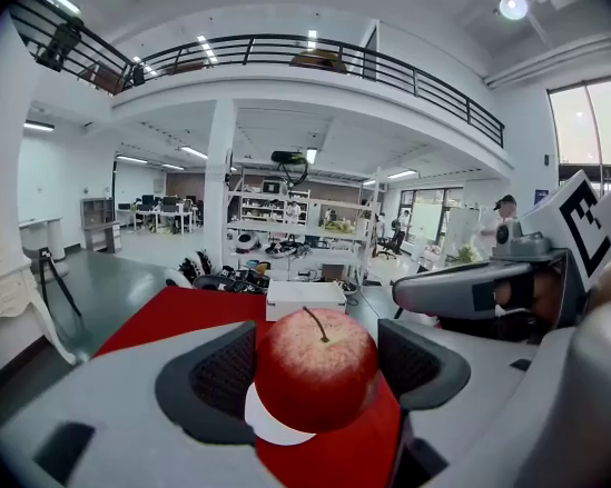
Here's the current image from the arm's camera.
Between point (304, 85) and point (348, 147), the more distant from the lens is point (348, 147).
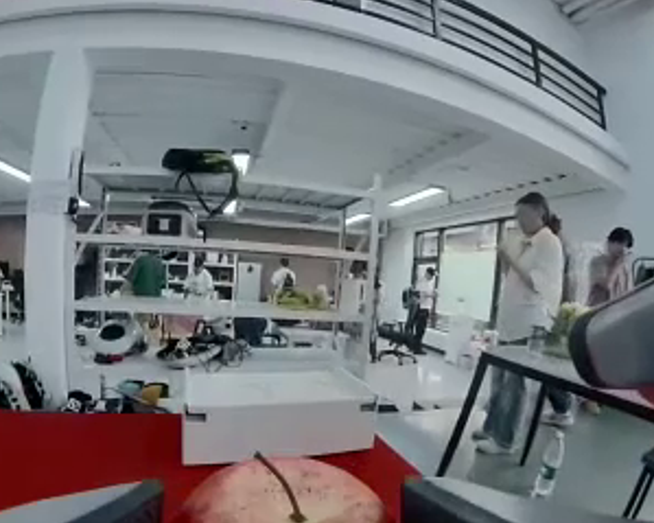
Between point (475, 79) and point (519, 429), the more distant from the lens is point (475, 79).
